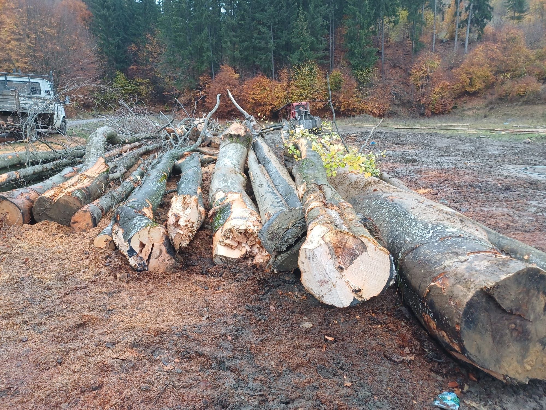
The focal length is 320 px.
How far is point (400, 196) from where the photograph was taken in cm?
346

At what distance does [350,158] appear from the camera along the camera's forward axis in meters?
3.79

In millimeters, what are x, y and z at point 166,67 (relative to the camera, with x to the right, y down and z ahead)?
(-11766, -15163, 35469)

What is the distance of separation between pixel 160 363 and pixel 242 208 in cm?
206

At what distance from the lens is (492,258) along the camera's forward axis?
79.8 inches

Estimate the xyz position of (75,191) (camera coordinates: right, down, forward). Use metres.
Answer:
(-2.76, -0.18, 4.49)

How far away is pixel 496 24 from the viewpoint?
39.4 m

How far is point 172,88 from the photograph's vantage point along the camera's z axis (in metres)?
36.8

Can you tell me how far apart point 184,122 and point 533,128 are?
1728 centimetres

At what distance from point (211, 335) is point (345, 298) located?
1060mm

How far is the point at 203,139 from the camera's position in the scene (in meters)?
9.93

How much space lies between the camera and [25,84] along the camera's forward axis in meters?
11.8

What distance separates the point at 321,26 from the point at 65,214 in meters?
37.1

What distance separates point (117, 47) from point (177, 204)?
41992mm

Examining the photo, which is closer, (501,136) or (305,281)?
(305,281)

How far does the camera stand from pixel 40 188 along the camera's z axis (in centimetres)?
486

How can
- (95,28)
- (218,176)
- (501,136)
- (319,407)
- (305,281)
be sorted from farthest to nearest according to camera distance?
1. (95,28)
2. (501,136)
3. (218,176)
4. (305,281)
5. (319,407)

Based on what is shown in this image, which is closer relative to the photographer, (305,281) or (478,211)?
(305,281)

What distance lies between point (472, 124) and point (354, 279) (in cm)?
2321

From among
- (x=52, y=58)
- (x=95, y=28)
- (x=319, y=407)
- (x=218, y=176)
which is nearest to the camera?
(x=319, y=407)

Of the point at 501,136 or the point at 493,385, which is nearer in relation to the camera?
the point at 493,385

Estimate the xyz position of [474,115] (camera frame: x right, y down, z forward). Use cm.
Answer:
(1742, -770, 2784)

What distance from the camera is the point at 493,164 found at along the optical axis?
9055mm
